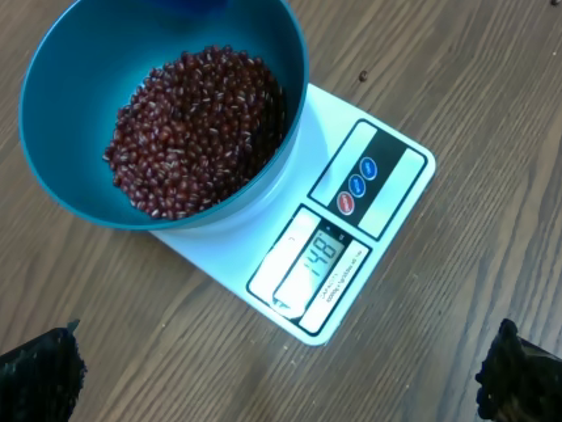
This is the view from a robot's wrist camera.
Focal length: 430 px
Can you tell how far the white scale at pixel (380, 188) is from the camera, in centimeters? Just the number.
28.2

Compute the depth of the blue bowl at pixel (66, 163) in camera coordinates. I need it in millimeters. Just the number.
256

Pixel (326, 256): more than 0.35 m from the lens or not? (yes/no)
no

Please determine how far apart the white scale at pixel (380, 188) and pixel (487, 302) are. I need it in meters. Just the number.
0.099

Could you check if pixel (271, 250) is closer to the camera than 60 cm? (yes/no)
yes

